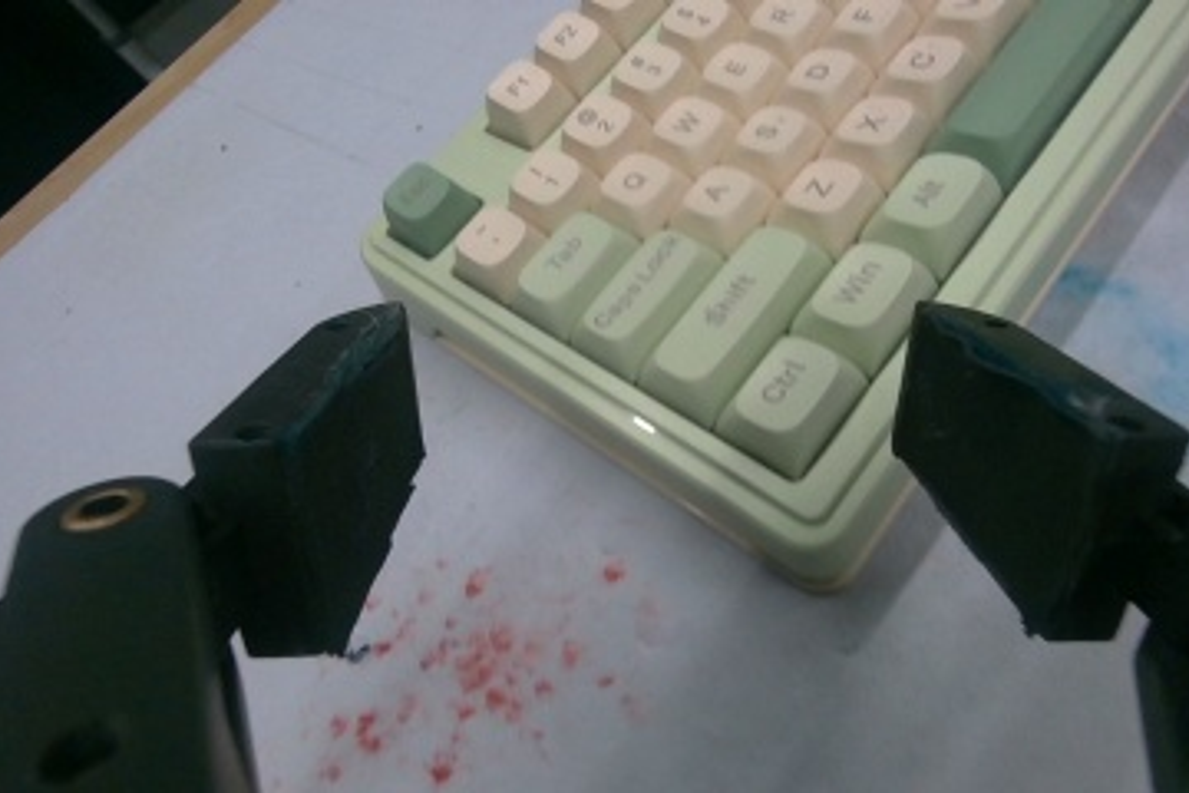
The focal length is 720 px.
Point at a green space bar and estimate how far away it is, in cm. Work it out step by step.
Pixel: (1002, 123)
Edges: (1002, 49), (1074, 102)
Apparent span = sqrt((1074 - 1002)^2 + (102 - 49)^2) = 89 px
Physical span: about 1.8 cm
Depth = focal length * physical span / apparent span = 720 * 1.8 / 89 = 14.6 cm
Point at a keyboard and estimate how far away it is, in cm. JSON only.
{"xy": [741, 173], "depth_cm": 14.8}
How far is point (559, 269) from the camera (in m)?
0.151
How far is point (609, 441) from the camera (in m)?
0.151
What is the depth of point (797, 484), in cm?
12.1
